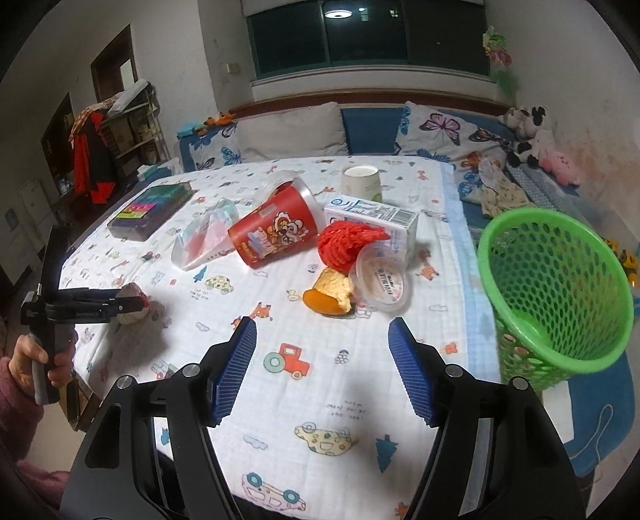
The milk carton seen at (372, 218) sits 26.2 centimeters from the camera.
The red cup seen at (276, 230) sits 29.7 centimeters from the camera.
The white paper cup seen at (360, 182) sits 31.2 centimeters from the camera.
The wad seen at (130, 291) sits 24.1 centimeters from the camera.
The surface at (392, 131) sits 113.5 centimeters from the camera.
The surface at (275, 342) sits 23.4 centimeters from the camera.
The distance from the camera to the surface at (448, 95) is 121.3 centimeters.
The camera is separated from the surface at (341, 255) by 23.8 centimeters.
